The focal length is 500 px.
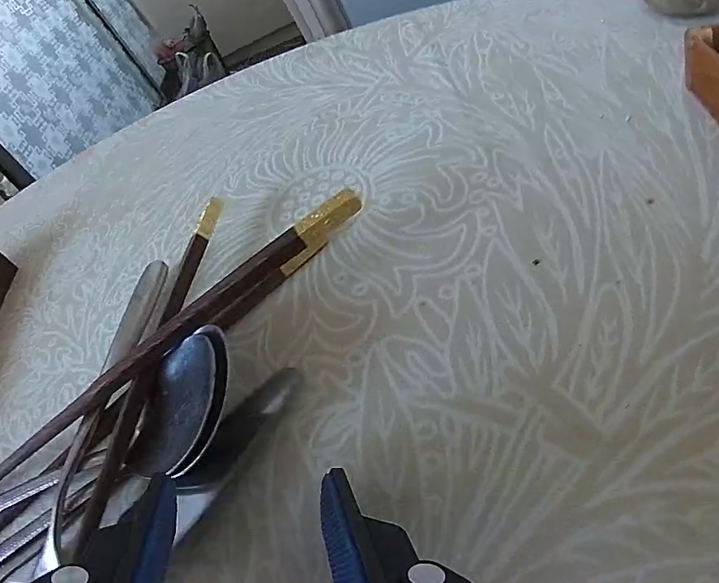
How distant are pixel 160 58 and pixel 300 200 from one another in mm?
1793

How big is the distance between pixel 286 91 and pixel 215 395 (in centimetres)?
22.6

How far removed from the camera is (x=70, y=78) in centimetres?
112.6

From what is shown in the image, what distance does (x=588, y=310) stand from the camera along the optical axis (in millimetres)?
140

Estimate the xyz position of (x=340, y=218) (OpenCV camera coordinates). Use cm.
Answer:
(-0.6, -2.5, 17.0)

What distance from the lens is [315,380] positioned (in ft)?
0.510

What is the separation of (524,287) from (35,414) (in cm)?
21.3

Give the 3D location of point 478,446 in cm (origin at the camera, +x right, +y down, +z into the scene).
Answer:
(3.3, 4.0, 12.5)

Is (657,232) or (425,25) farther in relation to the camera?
(425,25)

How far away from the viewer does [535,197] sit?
0.174 metres

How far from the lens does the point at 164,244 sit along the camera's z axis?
0.234 m

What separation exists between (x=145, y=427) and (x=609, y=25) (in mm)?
317

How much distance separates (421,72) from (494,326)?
17.0cm

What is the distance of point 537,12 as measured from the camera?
0.267 m

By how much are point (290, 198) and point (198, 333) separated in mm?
89

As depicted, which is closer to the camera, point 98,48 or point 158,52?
point 98,48

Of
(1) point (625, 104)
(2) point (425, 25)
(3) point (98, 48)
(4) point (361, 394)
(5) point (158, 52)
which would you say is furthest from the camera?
(5) point (158, 52)

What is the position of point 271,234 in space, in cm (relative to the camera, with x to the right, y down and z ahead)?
(-3.7, -2.5, 20.9)

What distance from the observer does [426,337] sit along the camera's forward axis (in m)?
0.153

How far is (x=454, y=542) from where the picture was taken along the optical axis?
0.111 meters

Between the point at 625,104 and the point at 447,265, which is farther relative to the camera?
the point at 625,104

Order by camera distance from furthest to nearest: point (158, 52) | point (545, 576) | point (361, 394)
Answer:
point (158, 52) → point (361, 394) → point (545, 576)

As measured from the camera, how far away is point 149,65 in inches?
65.66
